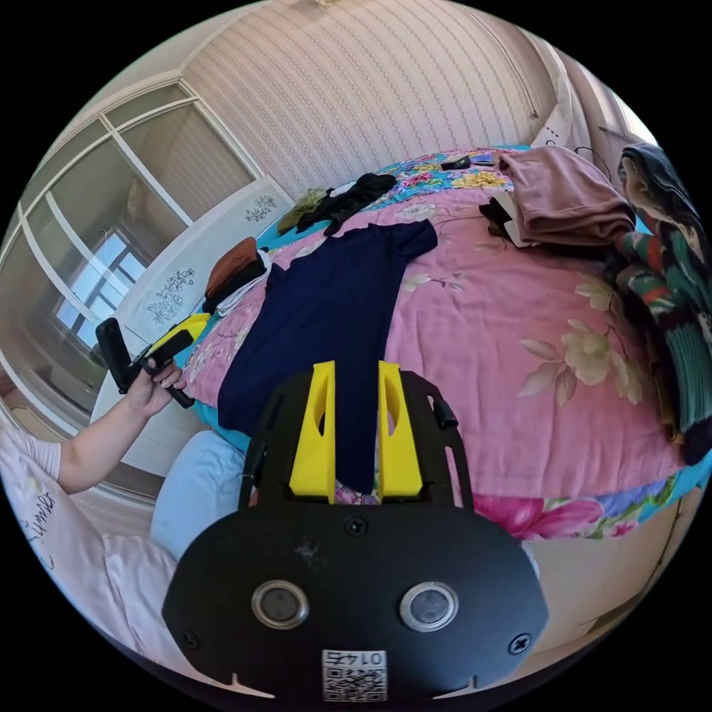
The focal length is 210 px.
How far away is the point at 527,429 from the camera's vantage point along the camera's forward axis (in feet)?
0.54

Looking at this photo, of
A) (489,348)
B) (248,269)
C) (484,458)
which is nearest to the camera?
(484,458)

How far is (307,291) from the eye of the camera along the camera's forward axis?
1.657 feet

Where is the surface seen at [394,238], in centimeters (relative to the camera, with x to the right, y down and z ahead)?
(8.4, -28.5, 41.5)

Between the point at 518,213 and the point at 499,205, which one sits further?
the point at 499,205

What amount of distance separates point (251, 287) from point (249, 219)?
1.11 metres

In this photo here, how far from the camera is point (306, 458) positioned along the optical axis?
2.67 inches

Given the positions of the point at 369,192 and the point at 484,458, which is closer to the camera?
the point at 484,458

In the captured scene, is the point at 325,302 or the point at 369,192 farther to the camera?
the point at 369,192

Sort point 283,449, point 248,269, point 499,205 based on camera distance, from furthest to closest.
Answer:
point 248,269 > point 499,205 > point 283,449

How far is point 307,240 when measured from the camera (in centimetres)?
77.7

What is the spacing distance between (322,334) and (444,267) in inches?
10.33

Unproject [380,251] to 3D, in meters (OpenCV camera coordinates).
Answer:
(0.054, -0.271, 0.451)

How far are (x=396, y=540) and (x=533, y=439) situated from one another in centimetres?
20.6

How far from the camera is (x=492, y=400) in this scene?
0.638ft

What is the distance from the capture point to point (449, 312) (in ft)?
0.92

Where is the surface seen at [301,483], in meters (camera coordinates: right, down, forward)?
(-0.018, 0.038, 0.060)

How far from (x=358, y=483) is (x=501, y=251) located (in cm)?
44.9

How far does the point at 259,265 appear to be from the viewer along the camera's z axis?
0.71 m

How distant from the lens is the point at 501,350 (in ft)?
0.71

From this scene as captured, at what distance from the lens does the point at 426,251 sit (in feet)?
1.24

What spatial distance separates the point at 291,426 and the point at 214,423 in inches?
21.88
